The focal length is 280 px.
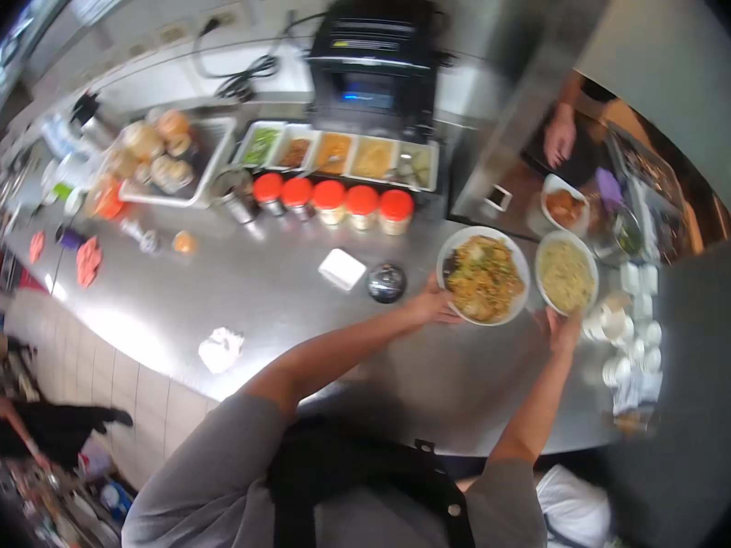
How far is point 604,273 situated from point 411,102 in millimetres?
805

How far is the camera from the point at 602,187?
0.611m

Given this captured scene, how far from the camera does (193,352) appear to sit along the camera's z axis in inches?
21.41

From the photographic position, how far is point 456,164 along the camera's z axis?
608 mm

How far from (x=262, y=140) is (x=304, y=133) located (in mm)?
111

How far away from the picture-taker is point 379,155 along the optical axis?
0.582m

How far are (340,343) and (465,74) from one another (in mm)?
531

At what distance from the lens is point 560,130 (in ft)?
1.746

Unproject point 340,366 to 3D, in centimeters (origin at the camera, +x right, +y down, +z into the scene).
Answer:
(-3.5, 12.8, 37.5)

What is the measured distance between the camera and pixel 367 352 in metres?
0.408

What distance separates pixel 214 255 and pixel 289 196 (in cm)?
26.0

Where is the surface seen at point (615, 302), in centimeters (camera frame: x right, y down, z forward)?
(63.7, 7.6, 50.1)

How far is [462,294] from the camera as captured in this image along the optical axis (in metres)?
0.545

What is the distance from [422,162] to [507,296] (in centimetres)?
35.4

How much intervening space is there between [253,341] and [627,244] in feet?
3.438

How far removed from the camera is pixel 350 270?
565mm

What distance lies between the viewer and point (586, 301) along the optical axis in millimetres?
524

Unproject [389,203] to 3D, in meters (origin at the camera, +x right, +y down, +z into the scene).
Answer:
(0.047, -0.138, 0.536)
